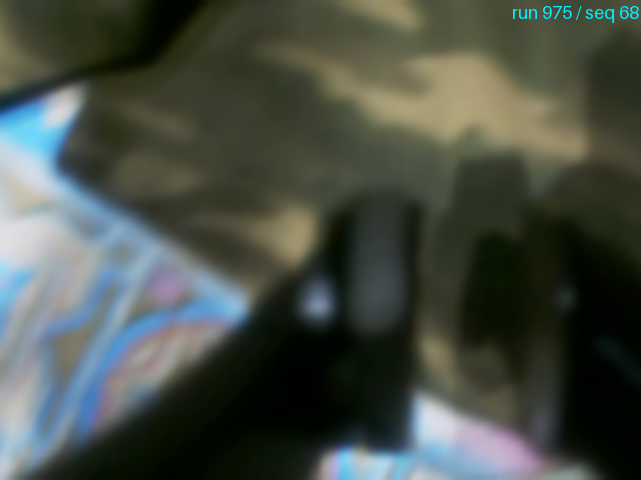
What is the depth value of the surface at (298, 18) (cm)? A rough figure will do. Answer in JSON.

{"result_cm": 16}

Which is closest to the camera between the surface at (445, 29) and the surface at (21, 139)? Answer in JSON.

{"result": "surface at (445, 29)"}

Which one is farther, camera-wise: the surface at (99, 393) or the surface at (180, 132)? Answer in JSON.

{"result": "surface at (99, 393)"}

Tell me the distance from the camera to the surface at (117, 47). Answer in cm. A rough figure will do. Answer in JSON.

{"result_cm": 18}

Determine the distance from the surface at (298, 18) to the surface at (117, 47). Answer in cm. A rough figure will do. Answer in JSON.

{"result_cm": 5}

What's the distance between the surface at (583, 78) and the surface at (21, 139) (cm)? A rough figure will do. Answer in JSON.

{"result_cm": 15}

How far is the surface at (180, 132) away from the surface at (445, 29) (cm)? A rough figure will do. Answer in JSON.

{"result_cm": 7}

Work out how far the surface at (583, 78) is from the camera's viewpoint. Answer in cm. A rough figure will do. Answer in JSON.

{"result_cm": 13}

